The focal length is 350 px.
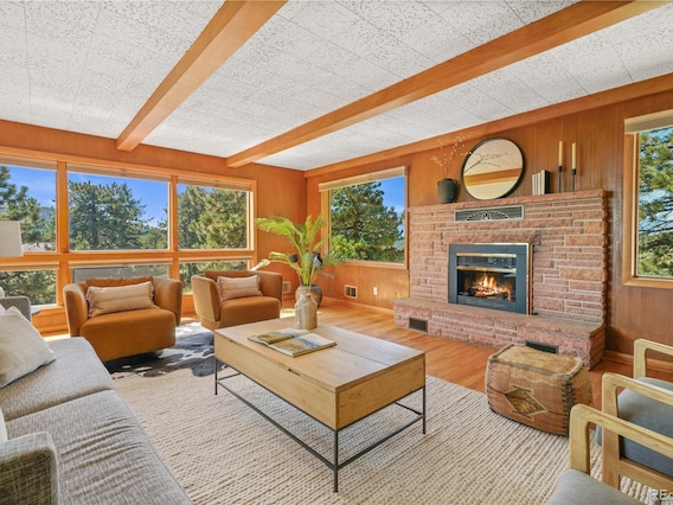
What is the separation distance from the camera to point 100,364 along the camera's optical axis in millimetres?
2068

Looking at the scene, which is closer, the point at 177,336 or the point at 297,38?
the point at 297,38

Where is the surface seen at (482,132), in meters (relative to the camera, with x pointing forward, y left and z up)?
(4.01, -1.71, 1.40)

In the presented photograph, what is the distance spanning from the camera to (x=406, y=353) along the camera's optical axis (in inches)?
80.9

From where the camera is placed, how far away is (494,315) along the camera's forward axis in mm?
3623

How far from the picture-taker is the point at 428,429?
6.91 ft

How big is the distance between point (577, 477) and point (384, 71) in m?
2.77

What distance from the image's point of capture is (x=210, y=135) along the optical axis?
4.51 meters

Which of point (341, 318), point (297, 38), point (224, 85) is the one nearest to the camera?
point (297, 38)

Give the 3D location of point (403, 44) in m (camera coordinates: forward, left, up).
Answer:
(2.38, -0.46, 1.43)

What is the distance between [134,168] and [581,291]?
5567 millimetres

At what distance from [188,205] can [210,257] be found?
863 millimetres

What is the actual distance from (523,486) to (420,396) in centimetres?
96

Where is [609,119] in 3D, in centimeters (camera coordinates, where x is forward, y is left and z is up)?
(318, -256, 125)

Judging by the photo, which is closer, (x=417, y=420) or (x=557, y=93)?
(x=417, y=420)

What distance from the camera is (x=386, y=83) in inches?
118

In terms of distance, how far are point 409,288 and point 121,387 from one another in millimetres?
3583

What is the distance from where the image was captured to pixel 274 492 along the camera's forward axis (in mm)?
1611

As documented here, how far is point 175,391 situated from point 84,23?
101 inches

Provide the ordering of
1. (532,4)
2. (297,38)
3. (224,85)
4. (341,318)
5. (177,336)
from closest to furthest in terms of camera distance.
(532,4) < (297,38) < (224,85) < (177,336) < (341,318)

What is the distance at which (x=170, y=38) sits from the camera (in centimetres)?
240

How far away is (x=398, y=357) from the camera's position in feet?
6.56

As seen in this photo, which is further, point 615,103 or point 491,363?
point 615,103
